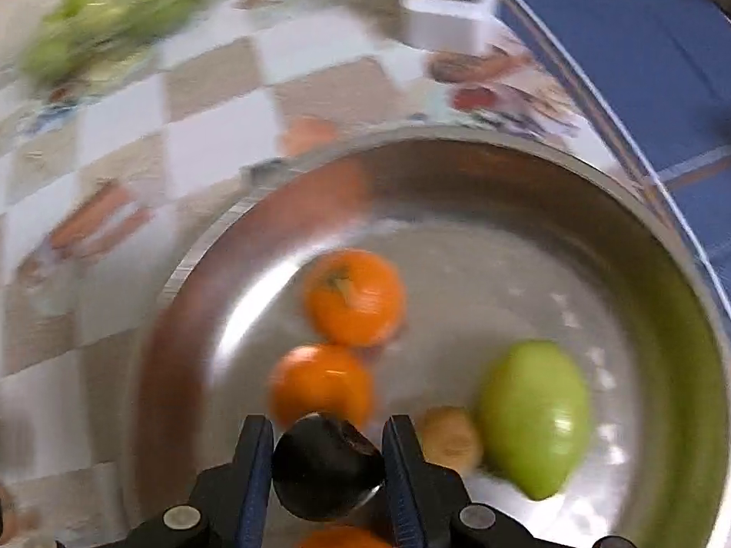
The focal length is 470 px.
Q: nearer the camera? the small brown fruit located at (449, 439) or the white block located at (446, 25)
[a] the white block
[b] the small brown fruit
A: [b] the small brown fruit
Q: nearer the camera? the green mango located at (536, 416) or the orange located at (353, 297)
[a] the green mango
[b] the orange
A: [a] the green mango
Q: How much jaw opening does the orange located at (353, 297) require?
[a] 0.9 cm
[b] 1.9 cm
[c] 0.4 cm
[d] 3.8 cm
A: [d] 3.8 cm
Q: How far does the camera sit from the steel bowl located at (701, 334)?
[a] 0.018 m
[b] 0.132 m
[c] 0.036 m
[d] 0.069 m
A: [b] 0.132 m
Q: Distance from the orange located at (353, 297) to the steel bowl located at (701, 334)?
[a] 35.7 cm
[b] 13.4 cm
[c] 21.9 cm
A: [b] 13.4 cm
